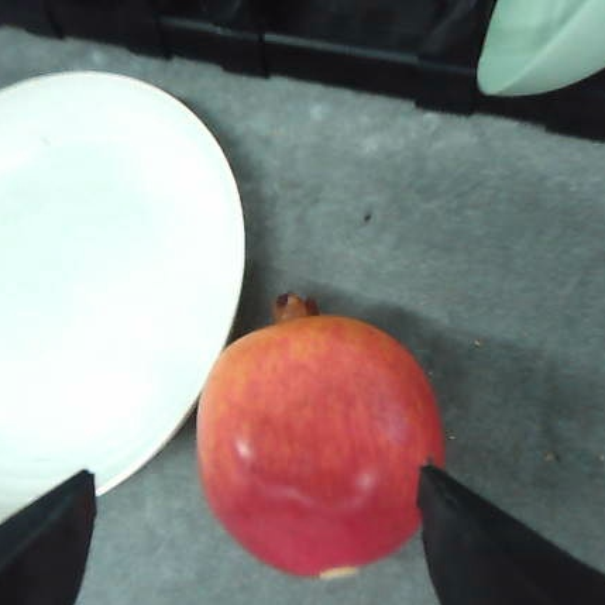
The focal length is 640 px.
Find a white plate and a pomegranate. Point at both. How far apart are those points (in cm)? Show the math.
White plate: pixel (43, 278), depth ≈ 30.0 cm
Pomegranate: pixel (319, 429), depth ≈ 17.0 cm
Offset in the image plane ≈ 12.8 cm
Depth offset = 30.0 - 17.0 = 13.0 cm
Distance = √(offset in the image plane² + depth offset²) = √(12.8² + 13.0²) = 18.2 cm
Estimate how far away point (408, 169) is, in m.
0.261
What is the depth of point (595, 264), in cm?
22.9
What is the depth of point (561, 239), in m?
0.235
